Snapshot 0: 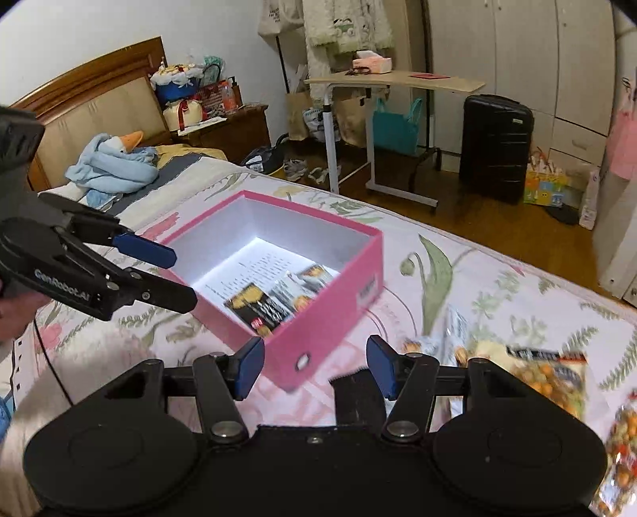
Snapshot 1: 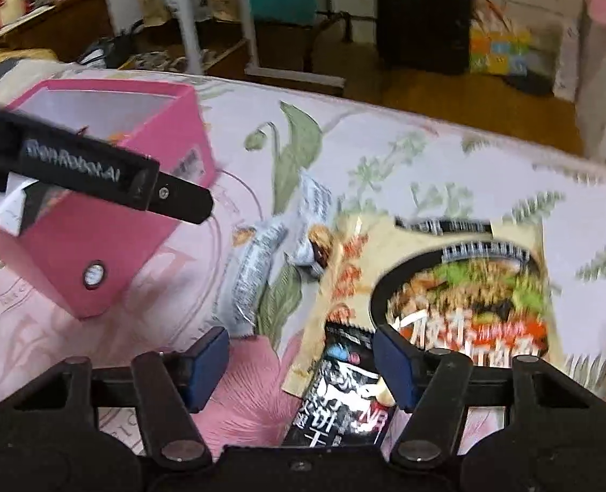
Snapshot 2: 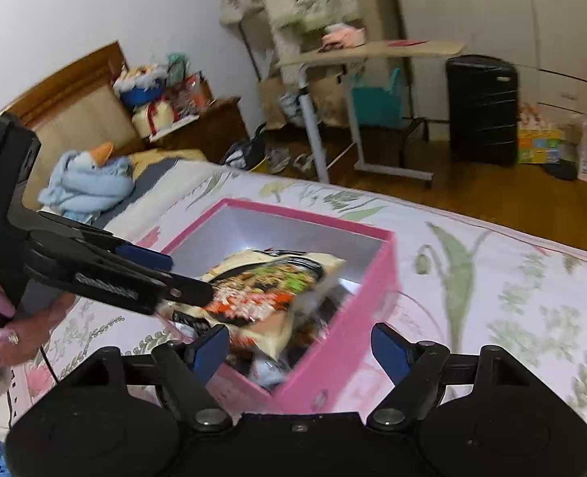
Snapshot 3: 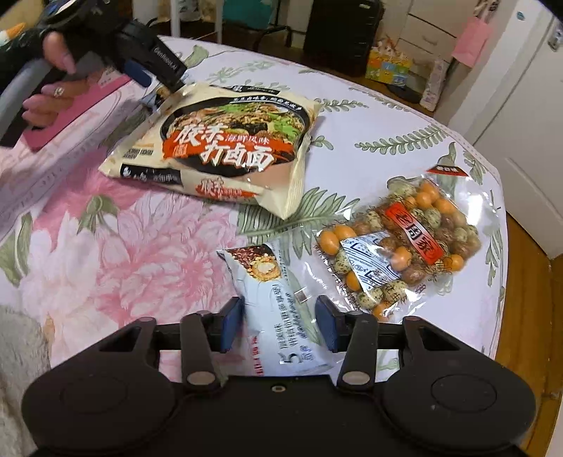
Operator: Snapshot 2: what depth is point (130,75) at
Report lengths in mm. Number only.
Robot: 1077
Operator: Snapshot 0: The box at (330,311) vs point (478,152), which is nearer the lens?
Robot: box at (330,311)
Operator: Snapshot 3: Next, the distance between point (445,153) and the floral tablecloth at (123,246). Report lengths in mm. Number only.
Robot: 374
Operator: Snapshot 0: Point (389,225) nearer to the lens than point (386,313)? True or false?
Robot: False
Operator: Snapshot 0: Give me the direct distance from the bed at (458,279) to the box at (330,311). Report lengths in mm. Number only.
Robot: 231
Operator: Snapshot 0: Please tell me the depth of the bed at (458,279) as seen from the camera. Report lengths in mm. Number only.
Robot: 430
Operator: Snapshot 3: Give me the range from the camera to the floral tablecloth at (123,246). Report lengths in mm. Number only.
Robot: 179
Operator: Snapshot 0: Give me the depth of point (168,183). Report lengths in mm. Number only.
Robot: 940
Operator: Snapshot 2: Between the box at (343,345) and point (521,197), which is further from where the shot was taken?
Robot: point (521,197)
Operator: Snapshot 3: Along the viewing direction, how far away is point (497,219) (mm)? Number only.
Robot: 254
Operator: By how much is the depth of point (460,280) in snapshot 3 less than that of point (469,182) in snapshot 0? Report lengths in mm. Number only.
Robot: 1245
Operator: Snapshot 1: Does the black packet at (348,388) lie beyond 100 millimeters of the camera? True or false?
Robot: True
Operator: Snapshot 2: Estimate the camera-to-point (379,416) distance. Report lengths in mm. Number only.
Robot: 52
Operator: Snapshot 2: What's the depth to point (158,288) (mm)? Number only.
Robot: 160
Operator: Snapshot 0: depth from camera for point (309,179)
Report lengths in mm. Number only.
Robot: 1658
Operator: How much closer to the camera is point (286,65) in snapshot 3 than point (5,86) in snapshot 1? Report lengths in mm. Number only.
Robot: 388
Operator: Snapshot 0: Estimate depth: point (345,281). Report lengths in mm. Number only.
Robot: 331
